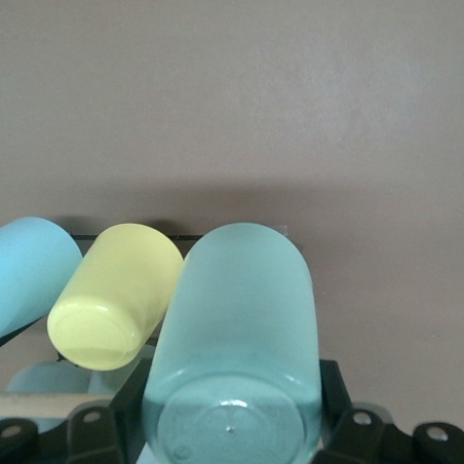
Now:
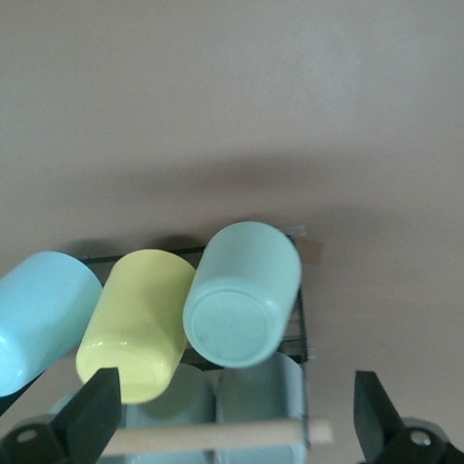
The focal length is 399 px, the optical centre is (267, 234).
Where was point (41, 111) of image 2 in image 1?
[46, 83]
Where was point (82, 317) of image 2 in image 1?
[59, 284]
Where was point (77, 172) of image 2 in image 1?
[73, 148]
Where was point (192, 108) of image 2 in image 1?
[194, 99]
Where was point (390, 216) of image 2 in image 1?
[372, 227]
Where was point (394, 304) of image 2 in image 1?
[368, 314]
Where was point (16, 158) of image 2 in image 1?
[15, 126]
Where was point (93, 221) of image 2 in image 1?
[82, 197]
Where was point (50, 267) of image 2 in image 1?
[34, 231]
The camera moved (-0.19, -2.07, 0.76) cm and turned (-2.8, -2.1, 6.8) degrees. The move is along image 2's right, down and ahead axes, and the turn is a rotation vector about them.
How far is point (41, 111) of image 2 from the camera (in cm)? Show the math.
Same point in image 1: (46, 83)
Lens distortion: small
Without the rotation = (46, 83) rotated by (2.8, 2.1, -6.8) degrees = (44, 90)
Disparity in y = 90 − 111 = -21 px
Pixels from centre = 90 − 234 = -144 px
Depth = (focal length × move down − pixels from centre × move ahead) ÷ disparity = (399 × (-2.07) − (-144) × 0.76) ÷ (-21) = (-825.93 − (-109.44)) ÷ (-21) = -716.49 ÷ (-21) = 34.1 cm
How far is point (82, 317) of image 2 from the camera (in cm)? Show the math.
Same point in image 1: (59, 284)
Lens distortion: small
Without the rotation = (59, 284) rotated by (2.8, 2.1, -6.8) degrees = (84, 286)
Disparity in y = 286 − 317 = -31 px
Pixels from centre = 286 − 234 = 52 px
Depth = (focal length × move down − pixels from centre × move ahead) ÷ disparity = (399 × (-2.07) − 52 × 0.76) ÷ (-31) = (-825.93 − 39.52) ÷ (-31) = -865.45 ÷ (-31) = 27.9 cm
